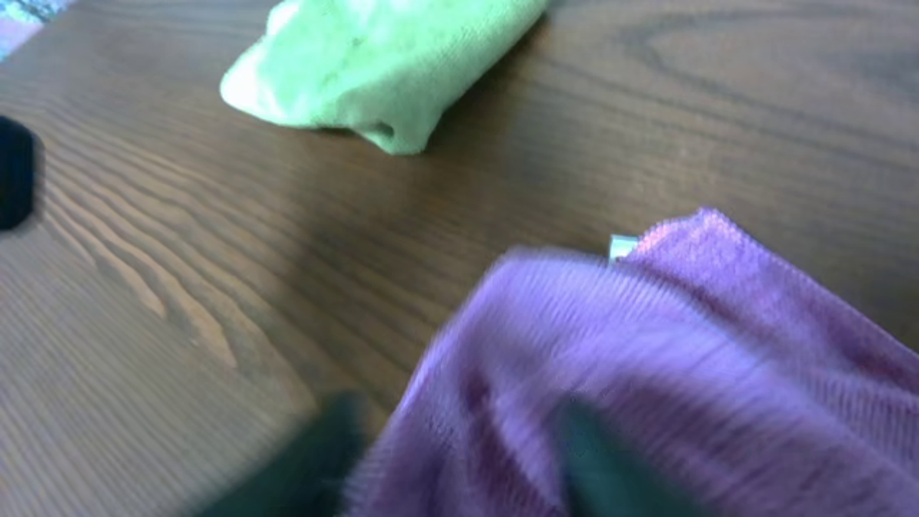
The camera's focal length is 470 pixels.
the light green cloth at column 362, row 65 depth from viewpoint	25 cm
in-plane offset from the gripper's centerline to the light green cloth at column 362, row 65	5 cm left, 6 cm up
